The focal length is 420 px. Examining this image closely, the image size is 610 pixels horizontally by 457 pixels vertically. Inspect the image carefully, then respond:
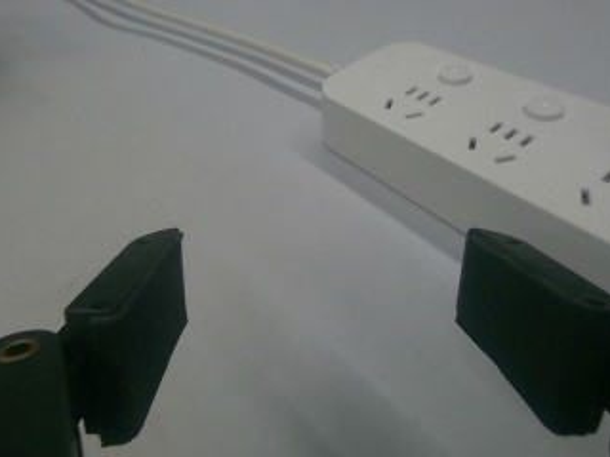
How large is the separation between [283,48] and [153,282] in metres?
0.247

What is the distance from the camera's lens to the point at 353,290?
15.9 cm

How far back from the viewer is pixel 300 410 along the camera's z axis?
5.13 inches

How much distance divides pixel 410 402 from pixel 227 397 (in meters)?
0.058

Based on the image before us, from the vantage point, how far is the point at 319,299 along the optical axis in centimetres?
15.7

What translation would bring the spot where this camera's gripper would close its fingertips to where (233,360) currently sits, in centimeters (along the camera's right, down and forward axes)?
(-2.6, 4.0, 3.0)

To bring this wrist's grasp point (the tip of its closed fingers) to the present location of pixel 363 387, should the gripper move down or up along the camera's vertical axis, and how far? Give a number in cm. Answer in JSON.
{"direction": "down", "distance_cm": 4.5}

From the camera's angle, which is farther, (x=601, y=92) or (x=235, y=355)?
(x=601, y=92)

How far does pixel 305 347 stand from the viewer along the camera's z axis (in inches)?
5.69

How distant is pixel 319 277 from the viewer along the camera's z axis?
0.164 meters

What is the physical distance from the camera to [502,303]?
8.5 cm

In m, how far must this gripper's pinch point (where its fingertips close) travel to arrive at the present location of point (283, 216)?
0.076

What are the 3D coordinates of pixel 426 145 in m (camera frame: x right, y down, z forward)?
(0.046, -0.032, 0.162)

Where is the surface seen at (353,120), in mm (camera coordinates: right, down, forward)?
(21, -48, 185)

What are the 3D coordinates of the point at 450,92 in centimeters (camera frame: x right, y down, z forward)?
(6.3, -5.9, 18.4)

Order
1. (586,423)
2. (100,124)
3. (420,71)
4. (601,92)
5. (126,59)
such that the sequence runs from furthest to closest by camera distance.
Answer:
1. (126,59)
2. (100,124)
3. (601,92)
4. (420,71)
5. (586,423)

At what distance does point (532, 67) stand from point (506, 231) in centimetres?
15.1

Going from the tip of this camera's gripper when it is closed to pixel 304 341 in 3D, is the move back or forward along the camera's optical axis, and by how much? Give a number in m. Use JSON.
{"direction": "forward", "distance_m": 0.033}

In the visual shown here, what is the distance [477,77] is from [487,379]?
0.130 m

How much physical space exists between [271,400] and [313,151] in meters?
0.126

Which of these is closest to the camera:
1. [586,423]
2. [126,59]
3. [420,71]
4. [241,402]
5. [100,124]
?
[586,423]

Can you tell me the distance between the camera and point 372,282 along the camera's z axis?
6.31 inches

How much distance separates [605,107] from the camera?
16.8cm

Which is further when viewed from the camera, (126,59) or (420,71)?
(126,59)

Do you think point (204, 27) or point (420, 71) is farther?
point (204, 27)

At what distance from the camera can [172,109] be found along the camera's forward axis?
25.4cm

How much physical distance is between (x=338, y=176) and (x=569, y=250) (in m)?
0.098
